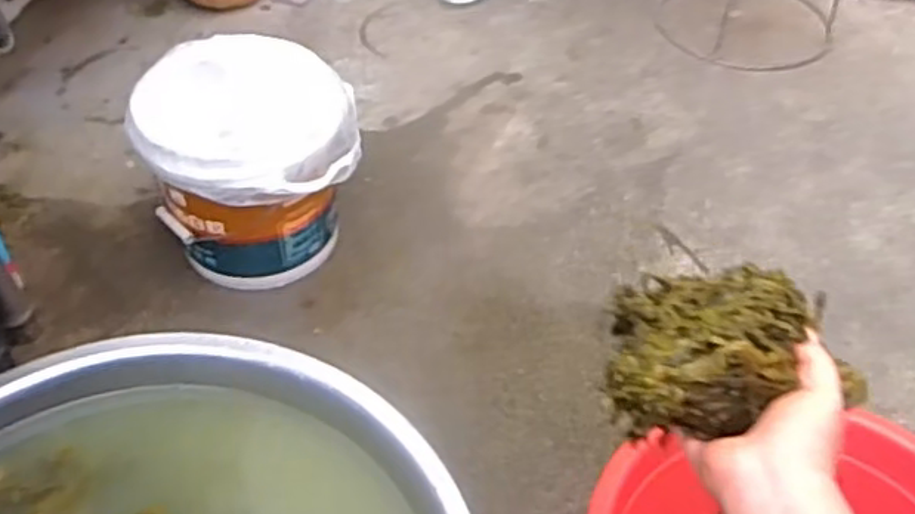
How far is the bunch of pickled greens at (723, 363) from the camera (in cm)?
56.4
